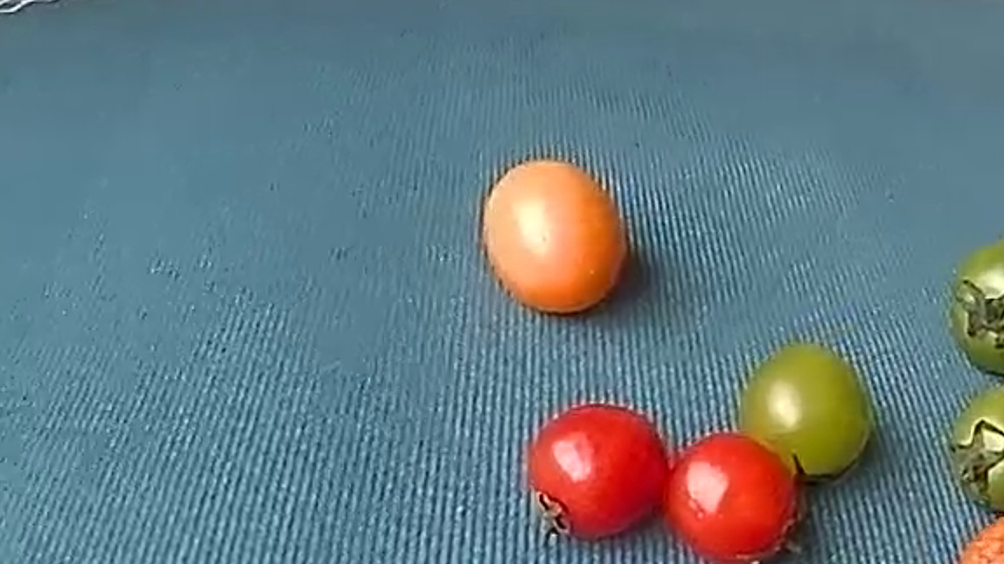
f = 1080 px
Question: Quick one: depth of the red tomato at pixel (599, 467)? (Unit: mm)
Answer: Approx. 214 mm

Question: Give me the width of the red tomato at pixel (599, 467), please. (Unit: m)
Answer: Approx. 0.028 m

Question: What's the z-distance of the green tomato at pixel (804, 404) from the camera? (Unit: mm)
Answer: Approx. 222 mm

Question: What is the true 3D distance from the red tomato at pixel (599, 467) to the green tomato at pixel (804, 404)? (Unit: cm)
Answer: Approx. 4.9 cm

